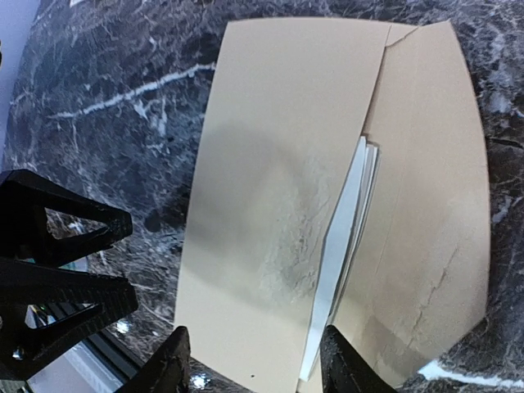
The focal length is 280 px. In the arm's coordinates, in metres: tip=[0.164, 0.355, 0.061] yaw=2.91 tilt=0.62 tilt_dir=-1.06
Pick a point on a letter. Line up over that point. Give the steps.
Letter: pixel (343, 246)
Spot straight below the gripper: (294, 300)
Gap right in the picture ~ 0.024 m
Gap up in the picture ~ 0.029 m
Picture right, in the arm's axes = (cos(yaw), sin(yaw)) = (cos(2.91), sin(2.91)) = (-0.973, 0.230)
Picture up, in the arm's axes = (-sin(yaw), cos(yaw)) = (-0.230, -0.973)
Move = gap right * picture right + gap up * picture up = 0.024 * (-0.973, 0.230) + 0.029 * (-0.230, -0.973) = (-0.030, -0.023) m
New position = tip + move = (0.164, 0.355) + (-0.030, -0.023) = (0.134, 0.332) m
Length of the move = sqrt((-0.030)**2 + (-0.023)**2) = 0.038 m
Lined up before the move (within 0.02 m)? 0.038 >= 0.02, so no
